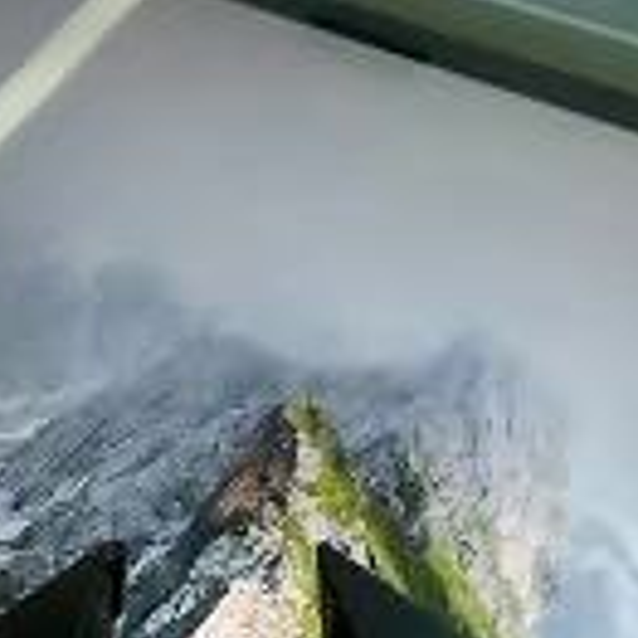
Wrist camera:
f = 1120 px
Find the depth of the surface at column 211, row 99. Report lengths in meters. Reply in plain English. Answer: The surface at column 211, row 99 lies at roughly 1.137 meters from the camera.
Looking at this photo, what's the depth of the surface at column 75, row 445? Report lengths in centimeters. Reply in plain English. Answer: The surface at column 75, row 445 has a depth from the camera of 86.6 centimeters.
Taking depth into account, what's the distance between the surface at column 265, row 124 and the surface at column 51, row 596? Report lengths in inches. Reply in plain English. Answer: The distance separating the surface at column 265, row 124 and the surface at column 51, row 596 is roughly 39.3 inches.
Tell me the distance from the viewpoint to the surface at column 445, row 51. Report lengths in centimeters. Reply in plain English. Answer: Seen from the camera, the surface at column 445, row 51 lies at a depth of 117.3 centimeters.
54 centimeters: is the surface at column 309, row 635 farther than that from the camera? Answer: yep
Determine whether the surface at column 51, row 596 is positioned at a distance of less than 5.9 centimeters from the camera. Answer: nope
